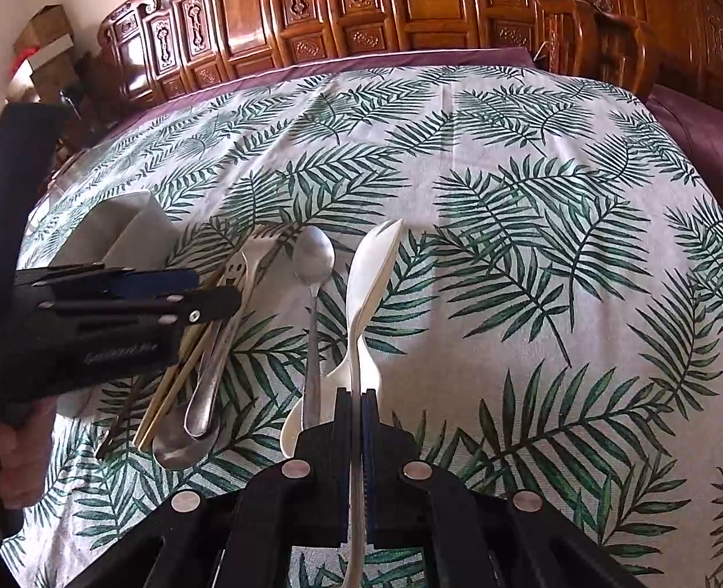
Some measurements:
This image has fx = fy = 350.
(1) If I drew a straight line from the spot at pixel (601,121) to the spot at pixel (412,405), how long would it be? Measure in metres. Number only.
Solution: 0.407
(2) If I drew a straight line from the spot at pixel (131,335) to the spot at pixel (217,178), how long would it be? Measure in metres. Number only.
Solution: 0.303
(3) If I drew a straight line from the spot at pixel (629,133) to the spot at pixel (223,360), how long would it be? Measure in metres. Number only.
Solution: 0.479
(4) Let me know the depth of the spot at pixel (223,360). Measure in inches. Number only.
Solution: 8.0
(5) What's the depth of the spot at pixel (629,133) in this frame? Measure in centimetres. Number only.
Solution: 29.7
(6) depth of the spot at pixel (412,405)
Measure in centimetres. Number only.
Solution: 16.9
